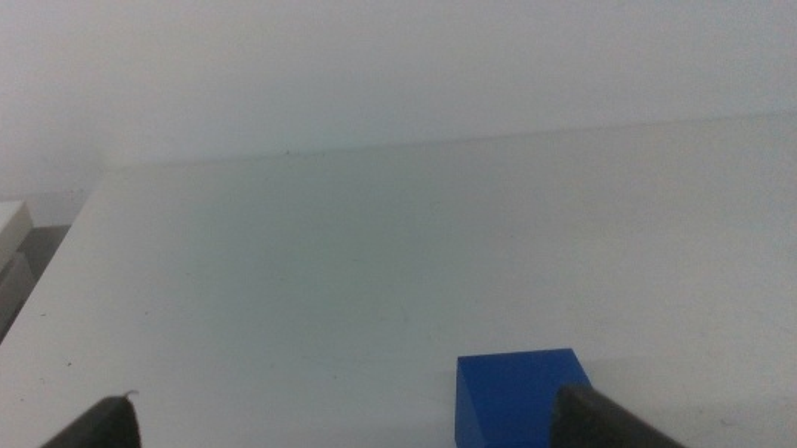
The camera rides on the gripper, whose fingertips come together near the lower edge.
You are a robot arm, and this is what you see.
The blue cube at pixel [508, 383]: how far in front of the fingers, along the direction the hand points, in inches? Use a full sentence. The blue cube at pixel [508, 383] lies ahead of the gripper tips, along the gripper axis, by 6 inches.
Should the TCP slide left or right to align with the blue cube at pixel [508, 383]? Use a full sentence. To center on the blue cube at pixel [508, 383], the arm must translate right.
